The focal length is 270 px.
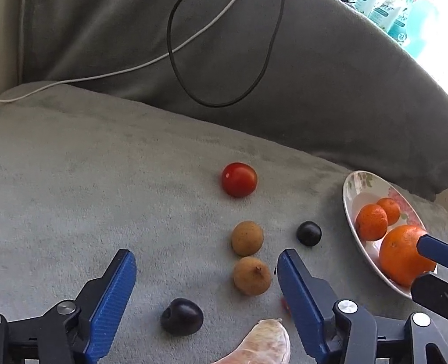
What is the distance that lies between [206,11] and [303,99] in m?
0.16

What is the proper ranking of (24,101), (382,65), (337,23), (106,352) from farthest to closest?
(382,65) → (337,23) → (24,101) → (106,352)

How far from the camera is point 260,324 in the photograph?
17.0 centimetres

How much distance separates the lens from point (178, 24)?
0.24 metres

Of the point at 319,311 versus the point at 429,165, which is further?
the point at 429,165

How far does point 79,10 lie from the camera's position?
0.663ft

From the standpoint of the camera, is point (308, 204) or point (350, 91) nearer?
point (308, 204)

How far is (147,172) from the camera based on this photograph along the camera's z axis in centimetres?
21.9

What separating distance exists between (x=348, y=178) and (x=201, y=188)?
0.17m

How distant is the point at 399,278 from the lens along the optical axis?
0.709 feet

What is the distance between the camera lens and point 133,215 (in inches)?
7.40

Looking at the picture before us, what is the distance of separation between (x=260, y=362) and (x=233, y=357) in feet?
0.06

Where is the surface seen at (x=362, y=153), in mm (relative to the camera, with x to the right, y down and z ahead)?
(223, -46, 391)

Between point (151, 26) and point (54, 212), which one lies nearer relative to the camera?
point (54, 212)

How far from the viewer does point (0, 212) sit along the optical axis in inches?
5.47

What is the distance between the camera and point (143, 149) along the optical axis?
23.5cm

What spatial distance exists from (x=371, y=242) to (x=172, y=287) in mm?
233

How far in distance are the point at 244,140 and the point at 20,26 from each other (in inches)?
11.39

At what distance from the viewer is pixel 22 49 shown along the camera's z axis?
0.699 ft

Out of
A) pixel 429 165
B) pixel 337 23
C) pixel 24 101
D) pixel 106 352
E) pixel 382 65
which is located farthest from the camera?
pixel 429 165

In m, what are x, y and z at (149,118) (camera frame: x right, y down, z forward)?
(-0.076, -0.065, 0.265)

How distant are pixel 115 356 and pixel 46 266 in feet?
0.23

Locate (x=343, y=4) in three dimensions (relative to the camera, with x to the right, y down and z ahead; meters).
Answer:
(0.136, -0.197, 0.231)
